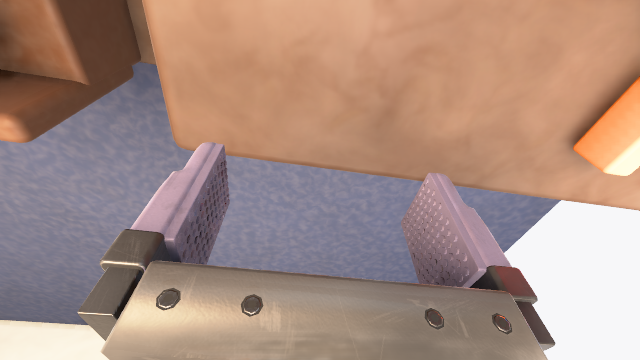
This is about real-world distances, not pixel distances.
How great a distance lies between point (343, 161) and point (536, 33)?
0.424ft

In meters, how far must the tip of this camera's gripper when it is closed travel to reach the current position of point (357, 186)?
1.230

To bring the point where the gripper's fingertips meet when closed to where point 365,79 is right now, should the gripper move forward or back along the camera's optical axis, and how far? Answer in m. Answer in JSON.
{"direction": "forward", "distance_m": 0.022}

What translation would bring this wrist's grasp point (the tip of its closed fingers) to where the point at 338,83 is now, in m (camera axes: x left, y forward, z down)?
(-0.009, 0.024, -0.062)

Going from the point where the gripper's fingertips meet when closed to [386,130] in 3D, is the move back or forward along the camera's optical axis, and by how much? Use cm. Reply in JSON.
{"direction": "forward", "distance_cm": 4.4}

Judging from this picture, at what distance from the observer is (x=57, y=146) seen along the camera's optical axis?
1187mm

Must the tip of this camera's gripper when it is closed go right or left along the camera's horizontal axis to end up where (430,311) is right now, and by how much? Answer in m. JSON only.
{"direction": "right", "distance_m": 0.025}

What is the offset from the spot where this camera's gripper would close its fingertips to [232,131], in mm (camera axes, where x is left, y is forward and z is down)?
(62, 45, -37)

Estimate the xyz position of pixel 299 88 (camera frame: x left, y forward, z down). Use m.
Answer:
(0.012, 0.157, -0.056)

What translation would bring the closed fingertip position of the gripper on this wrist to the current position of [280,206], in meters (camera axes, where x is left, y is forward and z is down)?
(0.222, 1.310, 0.143)

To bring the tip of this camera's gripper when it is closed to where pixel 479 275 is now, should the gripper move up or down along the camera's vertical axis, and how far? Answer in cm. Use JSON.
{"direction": "down", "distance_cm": 2.8}

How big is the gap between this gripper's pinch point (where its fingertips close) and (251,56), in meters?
0.085

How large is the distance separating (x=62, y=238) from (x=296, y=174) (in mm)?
1587

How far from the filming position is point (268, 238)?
1627mm

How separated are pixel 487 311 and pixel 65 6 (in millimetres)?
806

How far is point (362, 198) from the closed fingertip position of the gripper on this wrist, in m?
1.294

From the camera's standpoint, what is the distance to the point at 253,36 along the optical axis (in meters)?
0.139

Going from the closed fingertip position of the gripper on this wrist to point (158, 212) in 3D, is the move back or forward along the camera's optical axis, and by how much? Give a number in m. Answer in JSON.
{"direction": "back", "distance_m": 0.051}

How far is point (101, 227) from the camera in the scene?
1.558m

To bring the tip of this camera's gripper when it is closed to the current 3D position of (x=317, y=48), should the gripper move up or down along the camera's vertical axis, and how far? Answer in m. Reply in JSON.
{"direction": "up", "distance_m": 0.077}
